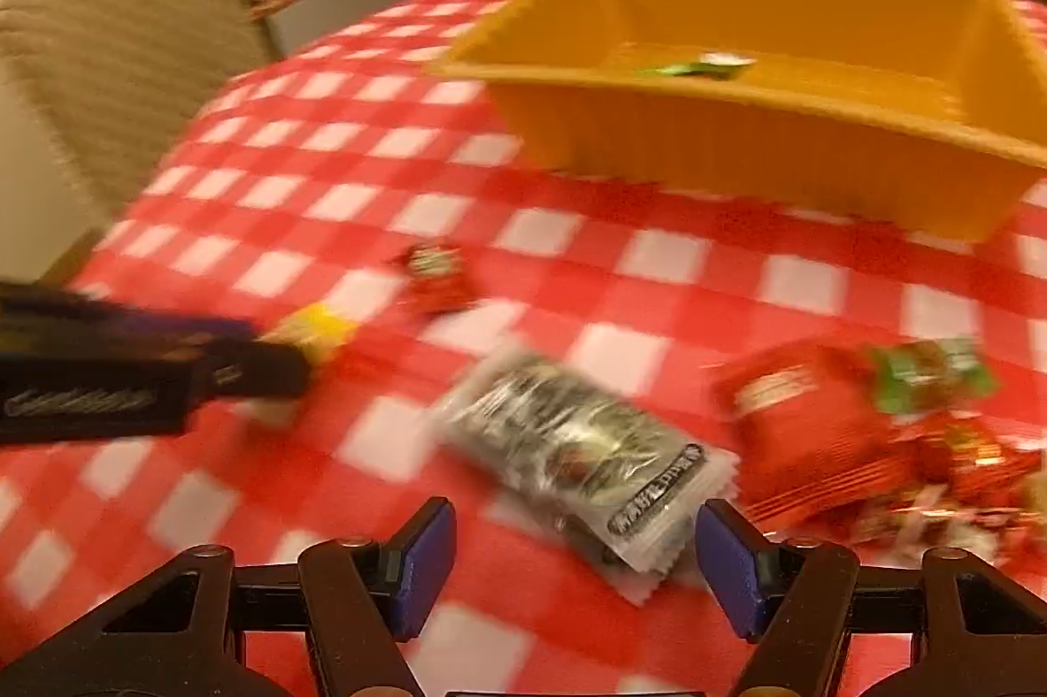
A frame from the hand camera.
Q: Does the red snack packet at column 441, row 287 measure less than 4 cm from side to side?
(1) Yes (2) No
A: (1)
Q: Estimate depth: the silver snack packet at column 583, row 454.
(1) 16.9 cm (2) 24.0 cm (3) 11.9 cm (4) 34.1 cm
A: (1)
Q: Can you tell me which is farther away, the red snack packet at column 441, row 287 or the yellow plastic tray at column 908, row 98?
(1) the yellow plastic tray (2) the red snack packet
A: (1)
